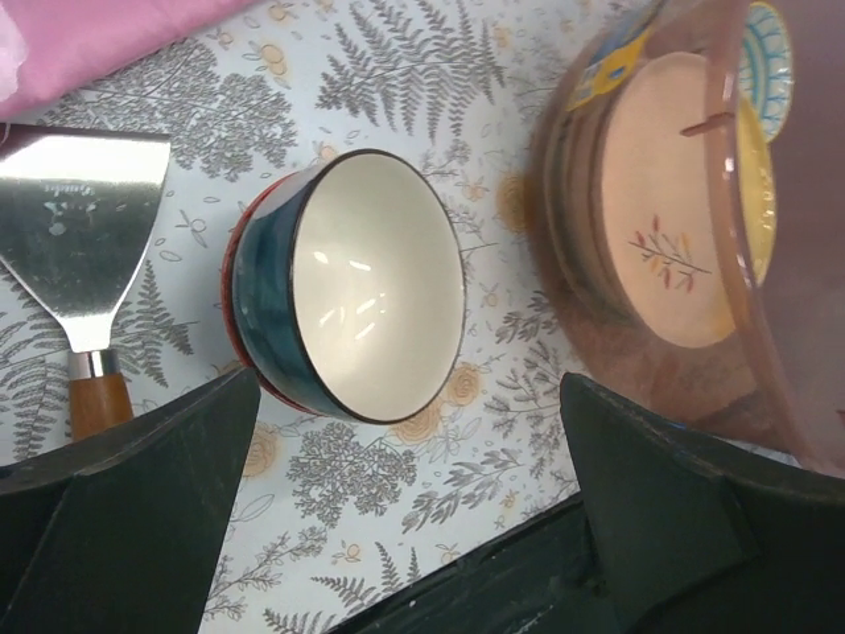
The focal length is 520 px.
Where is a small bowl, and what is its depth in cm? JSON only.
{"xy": [345, 303], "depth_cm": 24.3}
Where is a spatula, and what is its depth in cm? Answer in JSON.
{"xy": [81, 190], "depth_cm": 22.7}
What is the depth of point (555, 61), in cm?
41.0
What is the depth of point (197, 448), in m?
0.11
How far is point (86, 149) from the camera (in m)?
0.23
